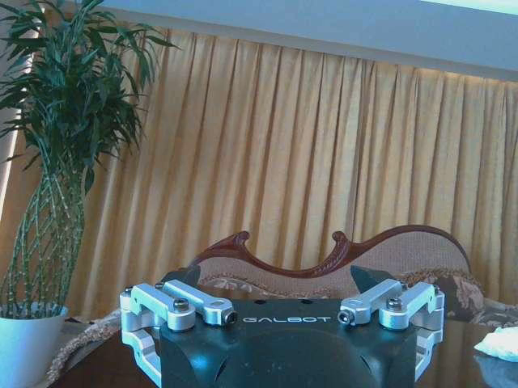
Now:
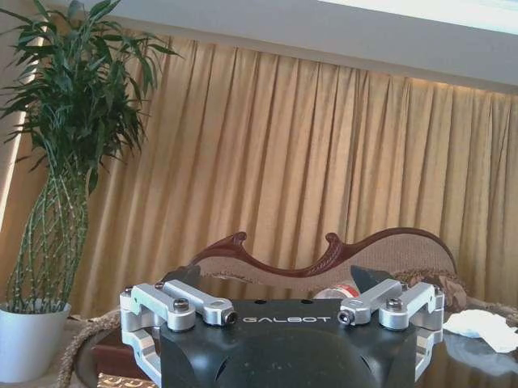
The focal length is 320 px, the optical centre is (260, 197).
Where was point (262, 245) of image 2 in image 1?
[266, 244]
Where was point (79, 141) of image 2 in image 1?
[73, 137]
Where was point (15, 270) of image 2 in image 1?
[9, 273]
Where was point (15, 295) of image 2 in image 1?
[9, 299]
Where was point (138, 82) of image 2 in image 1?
[135, 76]
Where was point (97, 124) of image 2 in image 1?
[92, 120]
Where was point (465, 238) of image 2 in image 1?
[478, 234]
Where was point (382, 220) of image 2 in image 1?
[391, 217]
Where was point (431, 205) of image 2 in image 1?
[442, 201]
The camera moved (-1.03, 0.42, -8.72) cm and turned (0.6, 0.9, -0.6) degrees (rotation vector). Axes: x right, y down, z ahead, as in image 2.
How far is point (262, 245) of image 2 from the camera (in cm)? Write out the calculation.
In image 1: (266, 244)
Lens distortion: small
Without the rotation = (266, 244) rotated by (-0.6, -0.9, 0.6) degrees = (260, 247)
Parallax in x = 260 − 262 = -2 px, too small to triangulate
Depth by eye ≈ 244.8 cm
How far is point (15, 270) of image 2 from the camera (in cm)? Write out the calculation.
In image 1: (9, 273)
Lens distortion: small
Without the rotation = (9, 273) rotated by (-0.6, -0.9, 0.6) degrees = (-1, 275)
Parallax in x = -1 − 15 = -16 px
Pixels from centre = -1 − 260 = -261 px
Depth = (focal length × move right − pixels from centre × move ahead) ÷ parallax = (320 × (-1.03) − (-261) × (-8.72)) ÷ (-16) = (-329.6 − 2275.92) ÷ (-16) = -2605.52 ÷ (-16) = 162.8 cm
